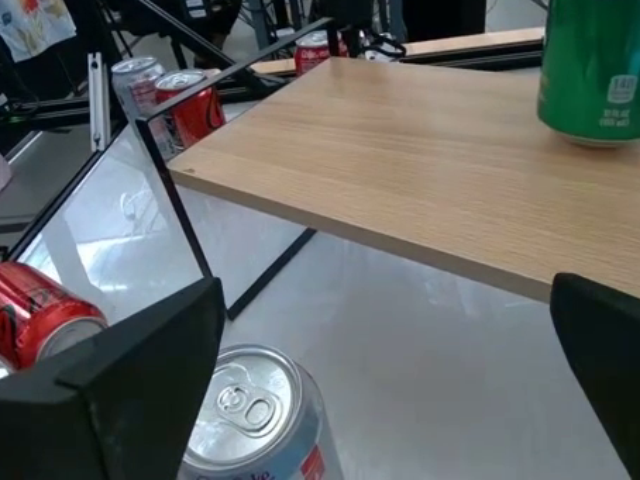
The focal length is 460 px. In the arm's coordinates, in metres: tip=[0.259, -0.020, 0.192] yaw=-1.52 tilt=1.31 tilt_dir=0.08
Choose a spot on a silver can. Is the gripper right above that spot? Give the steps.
Silver can: at (260, 438)
Spot straight below the gripper: (401, 425)
Gap right in the picture ≈ -0.051 m
Gap up in the picture ≈ 0.013 m (as if seen from straight overhead; perspective puts the point's pixel below the landing spot)
Picture right, in the arm's axes = (cos(yaw), sin(yaw)) = (cos(-1.52), sin(-1.52)) = (0.051, -0.999)
Picture up, in the arm's axes = (-sin(yaw), cos(yaw)) = (0.999, 0.051)
Move = gap right × picture right + gap up × picture up = -0.051 × (0.051, -0.999) + 0.013 × (0.999, 0.051) = (0.010, 0.052) m
Target = tip + move = (0.259, -0.020) + (0.010, 0.052) = (0.269, 0.032) m
Distance to move = √(0.010² + 0.052²) = 0.053 m
Lined up (within 0.02 m)? 0.053 ≥ 0.02, so no
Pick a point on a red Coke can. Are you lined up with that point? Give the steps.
Red Coke can: at (19, 311)
Spot straight below the gripper: (401, 425)
Gap right in the picture ≈ -0.257 m
Gap up in the picture ≈ 0.145 m
Picture right, in the arm's axes = (cos(yaw), sin(yaw)) = (cos(-1.52), sin(-1.52)) = (0.051, -0.999)
Picture up, in the arm's axes = (-sin(yaw), cos(yaw)) = (0.999, 0.051)
Move = gap right × picture right + gap up × picture up = -0.257 × (0.051, -0.999) + 0.145 × (0.999, 0.051) = (0.132, 0.264) m
Target = tip + move = (0.259, -0.020) + (0.132, 0.264) = (0.391, 0.244) m
Distance to move = √(0.132² + 0.264²) = 0.295 m
Lined up (within 0.02 m)? 0.295 ≥ 0.02, so no
